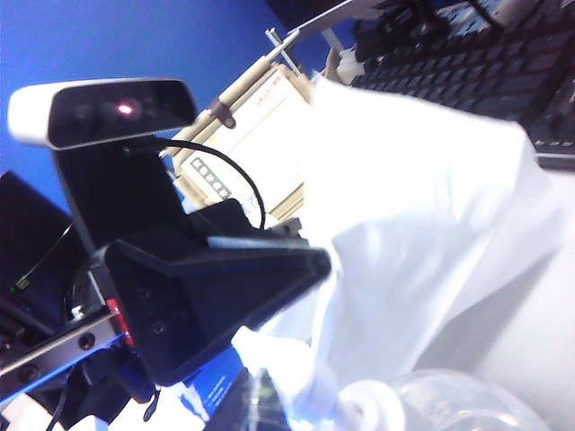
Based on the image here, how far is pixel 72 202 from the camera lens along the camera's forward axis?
0.564ft

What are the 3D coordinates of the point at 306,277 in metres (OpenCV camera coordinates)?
(0.005, 0.022, 0.139)

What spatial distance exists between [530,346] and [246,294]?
0.569 ft

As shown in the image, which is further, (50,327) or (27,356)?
(50,327)

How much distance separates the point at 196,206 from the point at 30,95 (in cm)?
34.8

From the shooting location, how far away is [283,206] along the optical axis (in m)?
0.491

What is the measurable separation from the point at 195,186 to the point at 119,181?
0.316m

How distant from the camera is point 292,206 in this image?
492mm

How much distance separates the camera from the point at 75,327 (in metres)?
0.155

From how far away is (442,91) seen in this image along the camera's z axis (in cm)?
38.4

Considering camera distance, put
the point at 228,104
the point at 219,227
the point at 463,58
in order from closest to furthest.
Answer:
1. the point at 219,227
2. the point at 463,58
3. the point at 228,104

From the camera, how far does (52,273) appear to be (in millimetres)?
219

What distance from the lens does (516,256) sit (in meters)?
0.262

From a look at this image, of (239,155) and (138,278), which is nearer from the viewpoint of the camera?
(138,278)

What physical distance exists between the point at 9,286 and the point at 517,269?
292 mm

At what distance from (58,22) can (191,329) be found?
1.908 ft

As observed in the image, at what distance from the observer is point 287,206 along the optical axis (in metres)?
0.491

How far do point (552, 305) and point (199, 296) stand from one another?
200 millimetres

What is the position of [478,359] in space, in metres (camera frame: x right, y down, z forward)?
(0.110, 0.086, 0.242)

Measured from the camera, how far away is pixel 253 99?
0.463 m

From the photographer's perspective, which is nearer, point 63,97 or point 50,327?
point 63,97

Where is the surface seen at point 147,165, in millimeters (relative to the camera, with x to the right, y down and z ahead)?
(-69, -23, 195)

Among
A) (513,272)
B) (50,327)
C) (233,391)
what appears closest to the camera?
(233,391)
